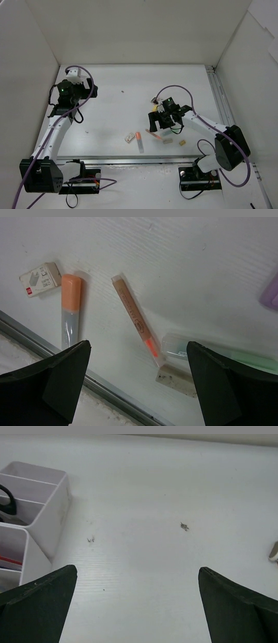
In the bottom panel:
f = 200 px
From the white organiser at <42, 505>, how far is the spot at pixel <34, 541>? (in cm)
5.3cm

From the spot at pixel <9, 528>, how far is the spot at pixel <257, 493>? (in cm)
54.1cm

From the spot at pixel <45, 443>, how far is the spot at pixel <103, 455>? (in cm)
13.0cm

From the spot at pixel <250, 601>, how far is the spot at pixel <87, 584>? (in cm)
31.6cm

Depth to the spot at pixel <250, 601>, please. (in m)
0.079m

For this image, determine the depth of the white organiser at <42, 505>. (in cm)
28.3cm

